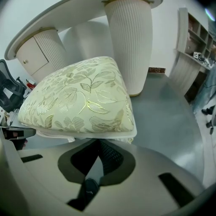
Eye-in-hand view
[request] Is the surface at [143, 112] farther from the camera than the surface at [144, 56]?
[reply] yes
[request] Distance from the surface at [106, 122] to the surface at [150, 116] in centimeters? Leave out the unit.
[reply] 53
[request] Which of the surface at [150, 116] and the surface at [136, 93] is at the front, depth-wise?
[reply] surface at [150, 116]
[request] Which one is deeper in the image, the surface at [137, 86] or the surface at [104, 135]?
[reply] surface at [137, 86]
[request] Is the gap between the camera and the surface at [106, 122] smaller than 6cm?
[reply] no
